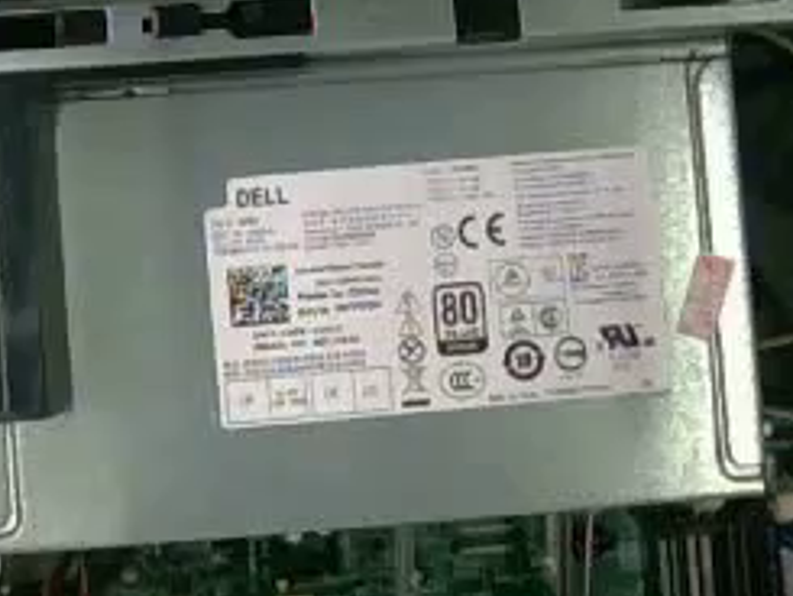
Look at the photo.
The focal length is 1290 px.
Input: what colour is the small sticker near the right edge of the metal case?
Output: pink
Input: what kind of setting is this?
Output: It's the inside of a computer or server chassis, with circuit boards visible along the bottom.
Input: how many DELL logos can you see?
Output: just one
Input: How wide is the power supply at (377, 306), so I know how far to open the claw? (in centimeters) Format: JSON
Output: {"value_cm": 10.8}
